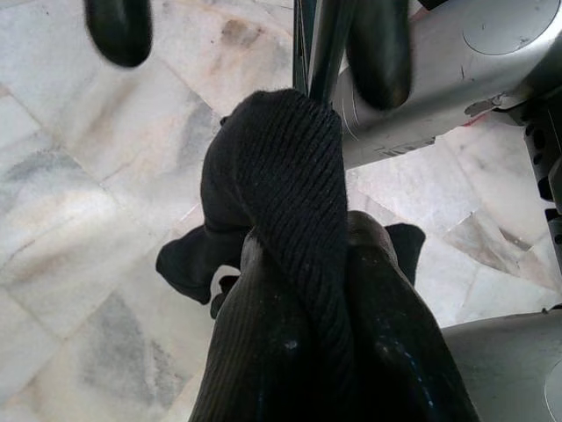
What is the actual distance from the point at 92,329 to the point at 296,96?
0.810 meters

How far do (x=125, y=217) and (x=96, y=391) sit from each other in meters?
0.356

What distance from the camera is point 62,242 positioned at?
0.753 m

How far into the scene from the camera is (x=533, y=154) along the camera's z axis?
0.784 ft

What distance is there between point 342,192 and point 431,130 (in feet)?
0.828

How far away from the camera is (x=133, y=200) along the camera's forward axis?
80.0cm

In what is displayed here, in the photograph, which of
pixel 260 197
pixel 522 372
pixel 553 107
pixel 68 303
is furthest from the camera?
pixel 68 303

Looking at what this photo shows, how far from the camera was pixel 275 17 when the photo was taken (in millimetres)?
1006

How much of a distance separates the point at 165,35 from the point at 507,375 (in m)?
1.027

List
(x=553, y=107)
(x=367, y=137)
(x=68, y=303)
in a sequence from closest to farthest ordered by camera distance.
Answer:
1. (x=553, y=107)
2. (x=367, y=137)
3. (x=68, y=303)

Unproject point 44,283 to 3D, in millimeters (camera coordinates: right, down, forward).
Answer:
(-496, 155, 729)

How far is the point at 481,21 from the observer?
0.226m

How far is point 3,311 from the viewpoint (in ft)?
2.317

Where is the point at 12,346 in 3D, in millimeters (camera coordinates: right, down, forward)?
(-534, 272, 694)

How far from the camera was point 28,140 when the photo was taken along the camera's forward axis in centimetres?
79.6

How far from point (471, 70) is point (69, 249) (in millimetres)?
800

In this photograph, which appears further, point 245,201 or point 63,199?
point 63,199

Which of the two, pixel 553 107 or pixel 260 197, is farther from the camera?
pixel 553 107

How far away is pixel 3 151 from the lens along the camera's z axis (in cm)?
78.2

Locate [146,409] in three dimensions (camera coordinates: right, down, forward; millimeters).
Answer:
(-274, 401, 703)

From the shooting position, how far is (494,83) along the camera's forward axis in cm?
23.1

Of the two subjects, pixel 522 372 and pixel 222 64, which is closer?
pixel 522 372

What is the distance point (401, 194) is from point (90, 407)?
846mm
